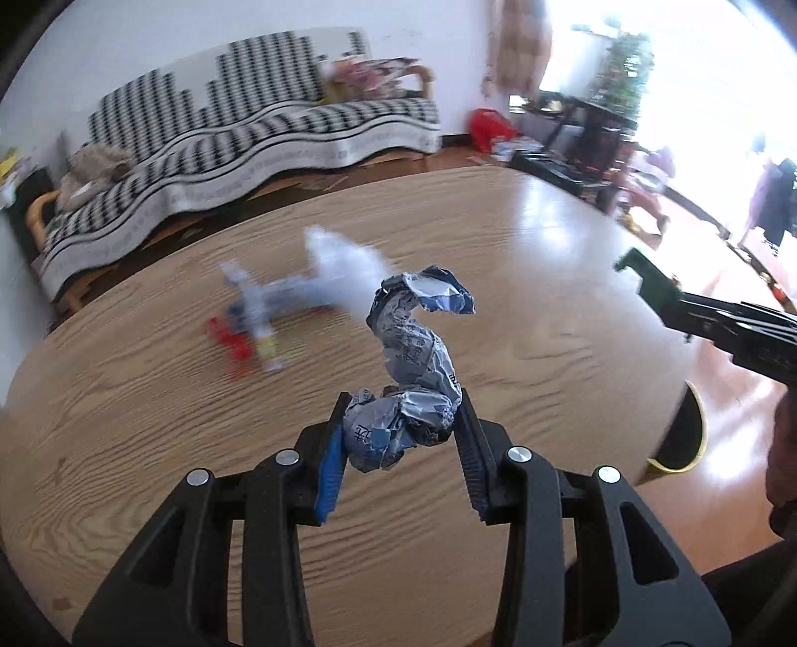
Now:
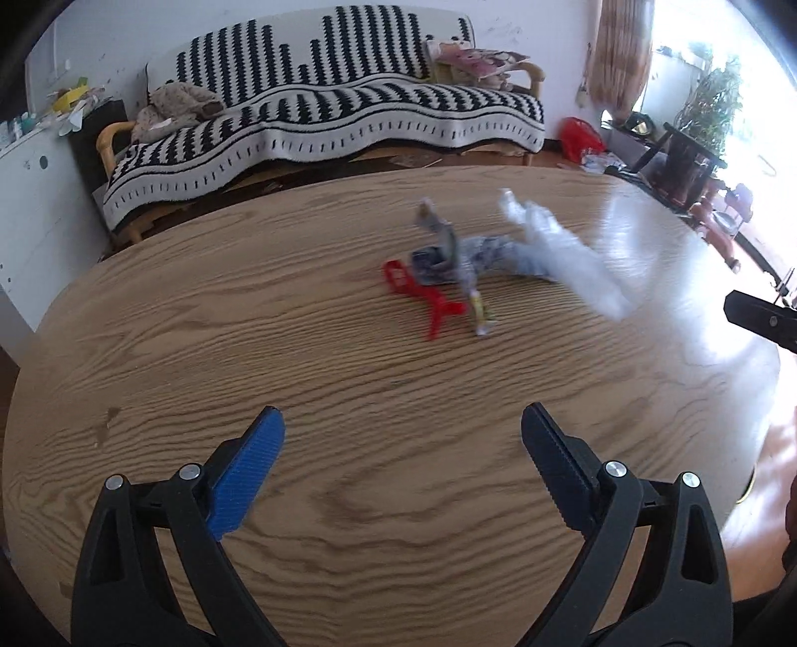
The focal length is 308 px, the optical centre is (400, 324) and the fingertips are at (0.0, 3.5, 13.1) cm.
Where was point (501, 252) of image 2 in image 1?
[292, 291]
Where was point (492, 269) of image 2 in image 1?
[288, 307]
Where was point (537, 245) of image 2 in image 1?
[323, 279]
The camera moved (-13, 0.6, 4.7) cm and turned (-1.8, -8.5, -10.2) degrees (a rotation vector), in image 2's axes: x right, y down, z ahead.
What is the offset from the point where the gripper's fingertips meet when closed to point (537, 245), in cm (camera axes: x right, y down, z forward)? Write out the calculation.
Match in image 1: (323, 279)
Lens distortion: too large to triangulate
Estimated depth: about 22.0 cm
Right of the camera: about 10.8 cm
Down from the camera: about -6.2 cm
From the fingertips = (right, down, depth) - fingertips = (10.8, -6.2, 22.0) - (0.0, 3.5, 13.1) = (10.8, -9.7, 8.9) cm
Between the fingers? no
